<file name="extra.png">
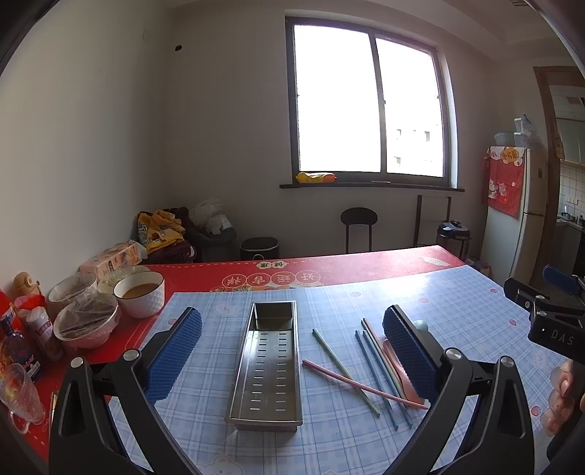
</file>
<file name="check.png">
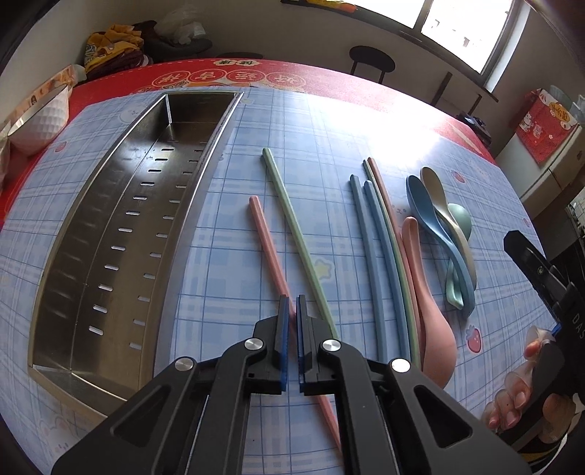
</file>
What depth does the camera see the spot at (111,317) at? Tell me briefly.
That's 10.6 cm.
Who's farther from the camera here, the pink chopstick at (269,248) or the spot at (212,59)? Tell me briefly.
The spot at (212,59) is further away.
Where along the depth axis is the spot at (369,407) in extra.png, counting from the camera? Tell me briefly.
It's about 24.6 cm away.
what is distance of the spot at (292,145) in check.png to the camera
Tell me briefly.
Somewhere near 21.7 cm.
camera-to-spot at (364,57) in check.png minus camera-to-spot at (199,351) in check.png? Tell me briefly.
The spot at (364,57) in check.png is 68.1 cm farther back.
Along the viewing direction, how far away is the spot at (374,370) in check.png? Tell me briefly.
7.0 cm, roughly.
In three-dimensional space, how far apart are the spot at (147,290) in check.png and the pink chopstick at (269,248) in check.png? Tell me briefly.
That's roughly 8.7 cm.
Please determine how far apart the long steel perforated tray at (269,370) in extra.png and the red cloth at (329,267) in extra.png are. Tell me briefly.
roughly 42.5 cm
